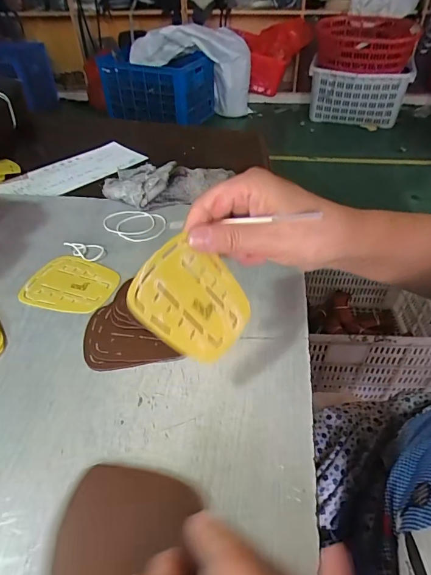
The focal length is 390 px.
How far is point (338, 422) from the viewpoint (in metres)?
0.42

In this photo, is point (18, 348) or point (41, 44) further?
point (41, 44)

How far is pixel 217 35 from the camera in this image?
207.7 centimetres

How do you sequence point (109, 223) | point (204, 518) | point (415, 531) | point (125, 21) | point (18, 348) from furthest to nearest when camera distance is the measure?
1. point (125, 21)
2. point (109, 223)
3. point (18, 348)
4. point (415, 531)
5. point (204, 518)

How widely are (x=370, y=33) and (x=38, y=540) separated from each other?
8.823ft

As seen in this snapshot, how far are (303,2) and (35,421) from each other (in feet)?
8.59

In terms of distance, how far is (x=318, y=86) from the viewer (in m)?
2.42

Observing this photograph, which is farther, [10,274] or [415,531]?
[10,274]

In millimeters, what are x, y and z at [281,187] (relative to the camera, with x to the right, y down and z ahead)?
(46, -70, 271)

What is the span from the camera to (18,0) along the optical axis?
2.00 m

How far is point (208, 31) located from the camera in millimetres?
2058

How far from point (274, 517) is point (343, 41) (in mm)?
2535

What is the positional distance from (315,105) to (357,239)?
8.354 ft

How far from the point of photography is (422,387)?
41.69 inches

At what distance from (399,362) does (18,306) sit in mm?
927

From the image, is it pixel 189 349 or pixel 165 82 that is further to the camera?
pixel 165 82

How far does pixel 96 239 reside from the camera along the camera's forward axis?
0.43m

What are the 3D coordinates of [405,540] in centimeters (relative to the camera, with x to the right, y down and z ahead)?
(13.0, 17.2, 26.4)

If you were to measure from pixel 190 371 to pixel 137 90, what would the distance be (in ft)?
7.52

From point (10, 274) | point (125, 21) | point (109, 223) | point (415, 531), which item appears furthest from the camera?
point (125, 21)

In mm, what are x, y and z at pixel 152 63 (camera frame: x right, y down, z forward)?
(-344, -1226, 2120)

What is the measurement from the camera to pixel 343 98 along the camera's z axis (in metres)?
2.39

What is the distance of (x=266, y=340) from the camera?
1.071 ft
